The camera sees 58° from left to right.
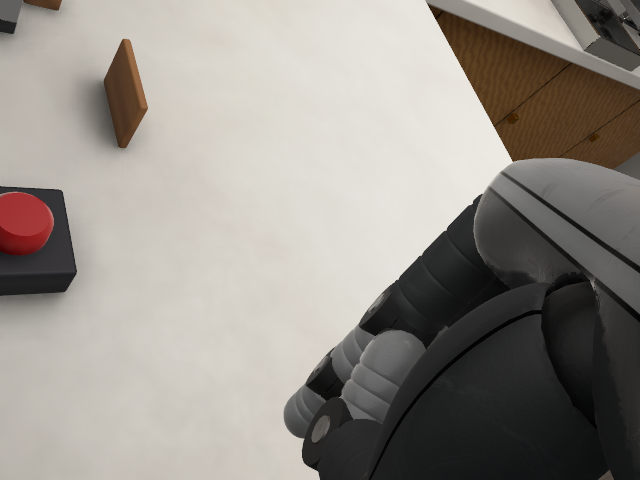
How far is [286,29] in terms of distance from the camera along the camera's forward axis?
984mm

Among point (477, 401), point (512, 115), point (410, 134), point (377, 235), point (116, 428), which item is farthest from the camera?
point (512, 115)

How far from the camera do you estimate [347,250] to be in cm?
78.6

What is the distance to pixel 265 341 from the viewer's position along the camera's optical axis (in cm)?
63.3

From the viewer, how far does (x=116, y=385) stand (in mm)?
517

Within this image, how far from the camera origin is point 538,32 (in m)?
1.85

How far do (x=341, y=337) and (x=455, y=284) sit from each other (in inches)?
22.51

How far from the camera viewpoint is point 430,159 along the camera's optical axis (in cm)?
103.9

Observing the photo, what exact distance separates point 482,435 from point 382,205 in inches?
31.93

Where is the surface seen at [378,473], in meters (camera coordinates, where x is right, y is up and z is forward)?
(0.010, -0.038, 0.095)

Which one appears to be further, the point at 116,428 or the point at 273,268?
the point at 273,268

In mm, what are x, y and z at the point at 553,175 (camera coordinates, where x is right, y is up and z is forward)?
(44, 12, 109)

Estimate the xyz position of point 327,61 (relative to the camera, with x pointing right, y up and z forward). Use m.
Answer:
(0.013, 0.311, 1.008)

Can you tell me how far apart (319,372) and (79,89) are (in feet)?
2.01

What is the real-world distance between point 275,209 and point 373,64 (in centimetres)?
48.5

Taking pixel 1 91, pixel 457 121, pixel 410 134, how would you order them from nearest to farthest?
1. pixel 1 91
2. pixel 410 134
3. pixel 457 121

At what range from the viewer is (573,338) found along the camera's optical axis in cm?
7.8

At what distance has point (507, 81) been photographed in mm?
2248

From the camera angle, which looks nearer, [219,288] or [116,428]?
[116,428]

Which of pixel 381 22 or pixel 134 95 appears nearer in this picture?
pixel 134 95

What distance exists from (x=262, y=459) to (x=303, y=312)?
181 millimetres

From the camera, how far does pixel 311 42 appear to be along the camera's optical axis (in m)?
1.01

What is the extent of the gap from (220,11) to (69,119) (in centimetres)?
36.7
